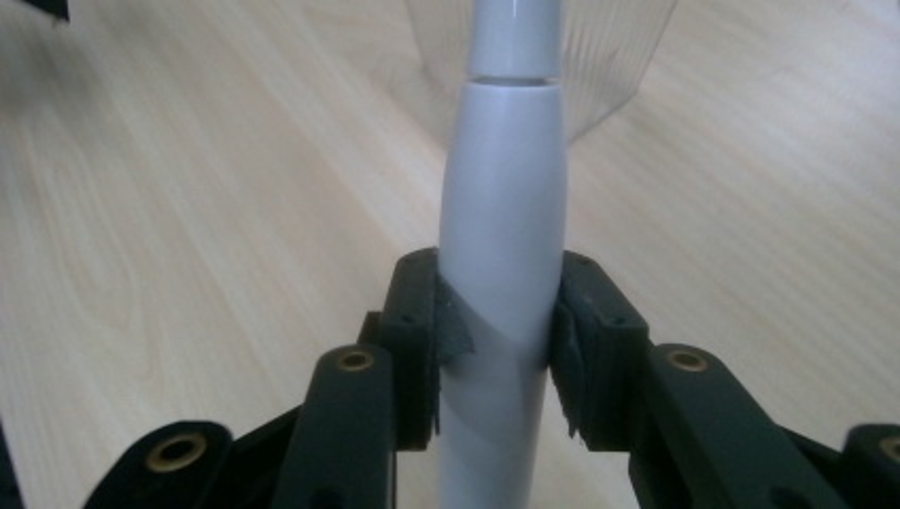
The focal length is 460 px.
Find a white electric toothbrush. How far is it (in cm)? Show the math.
Position in the image: (504, 181)
Edges: (441, 250), (562, 258)
Apparent size = √((562 - 441)² + (258 - 250)²) = 121 px
True size ≈ 2.2 cm
Distance = focal length × true size / apparent size = 460 × 2.2 / 121 = 8.4 cm
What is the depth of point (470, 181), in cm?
7.9
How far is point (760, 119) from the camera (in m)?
0.236
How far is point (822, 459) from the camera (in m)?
0.060
